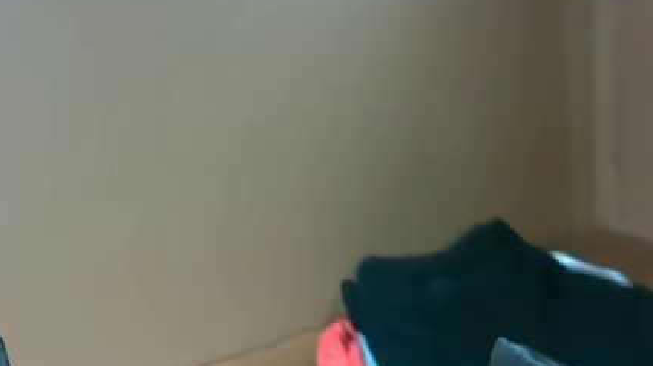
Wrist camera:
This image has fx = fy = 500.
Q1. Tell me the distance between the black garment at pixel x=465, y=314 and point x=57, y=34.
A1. ~20.0 in.

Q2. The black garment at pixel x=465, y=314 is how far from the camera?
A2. ~20.5 in.

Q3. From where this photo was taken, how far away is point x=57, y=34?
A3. ~19.0 in.

